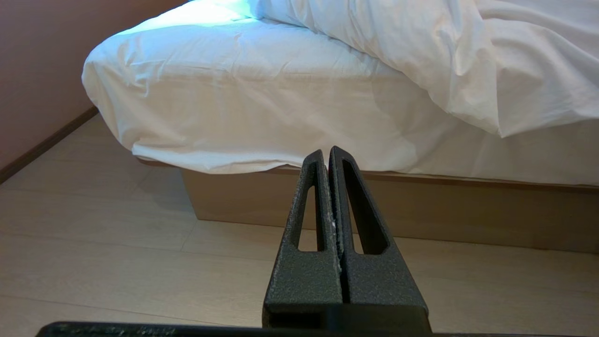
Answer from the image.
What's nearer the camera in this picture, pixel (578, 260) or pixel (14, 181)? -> Pixel (578, 260) is the nearer one.
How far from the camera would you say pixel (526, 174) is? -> The depth is 25.4 in.
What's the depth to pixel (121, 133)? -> 30.7 in or so.
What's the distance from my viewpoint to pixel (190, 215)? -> I'd say 40.8 in.
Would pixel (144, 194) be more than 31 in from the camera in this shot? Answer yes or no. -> yes
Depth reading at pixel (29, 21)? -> 50.4 in from the camera.
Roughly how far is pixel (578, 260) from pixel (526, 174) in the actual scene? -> It's about 17.2 in.
